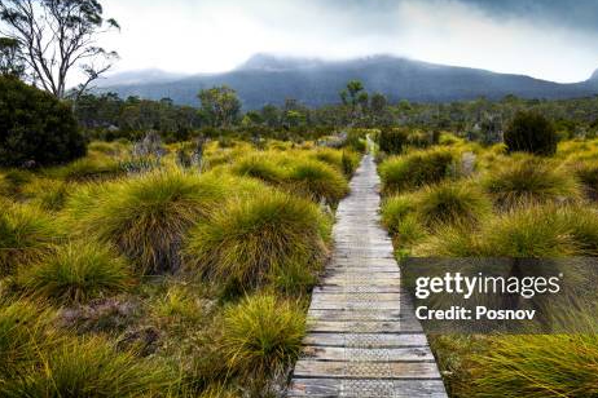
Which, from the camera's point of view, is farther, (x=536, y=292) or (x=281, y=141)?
(x=281, y=141)

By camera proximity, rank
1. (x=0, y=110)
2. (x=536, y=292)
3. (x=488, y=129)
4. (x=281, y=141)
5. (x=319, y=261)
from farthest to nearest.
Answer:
(x=281, y=141) → (x=488, y=129) → (x=0, y=110) → (x=319, y=261) → (x=536, y=292)

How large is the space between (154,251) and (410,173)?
21.5ft

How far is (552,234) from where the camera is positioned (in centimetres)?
367

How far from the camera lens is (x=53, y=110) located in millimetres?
11881

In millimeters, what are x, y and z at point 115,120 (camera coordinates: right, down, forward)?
(-33724, -14467, 70848)

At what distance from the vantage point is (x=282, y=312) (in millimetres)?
3346

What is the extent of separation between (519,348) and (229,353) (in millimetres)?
2200

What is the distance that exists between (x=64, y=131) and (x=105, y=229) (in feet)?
28.6

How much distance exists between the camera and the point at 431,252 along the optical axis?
4294mm

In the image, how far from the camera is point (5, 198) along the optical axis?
7330 millimetres

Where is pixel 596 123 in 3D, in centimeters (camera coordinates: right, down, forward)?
(2431, -619, 2777)

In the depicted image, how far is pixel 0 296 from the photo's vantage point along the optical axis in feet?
10.6

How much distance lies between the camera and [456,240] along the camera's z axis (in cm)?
405

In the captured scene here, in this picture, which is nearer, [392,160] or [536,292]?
[536,292]

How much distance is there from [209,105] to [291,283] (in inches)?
2625

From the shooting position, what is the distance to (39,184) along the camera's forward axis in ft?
29.4

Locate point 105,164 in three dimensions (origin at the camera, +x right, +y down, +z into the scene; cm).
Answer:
(-562, -99, 1115)

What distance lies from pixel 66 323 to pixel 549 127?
1529 cm

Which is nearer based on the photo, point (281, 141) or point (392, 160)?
point (392, 160)

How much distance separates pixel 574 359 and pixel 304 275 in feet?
9.28

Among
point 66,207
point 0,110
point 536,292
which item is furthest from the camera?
point 0,110

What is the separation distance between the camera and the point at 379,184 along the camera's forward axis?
10727 mm
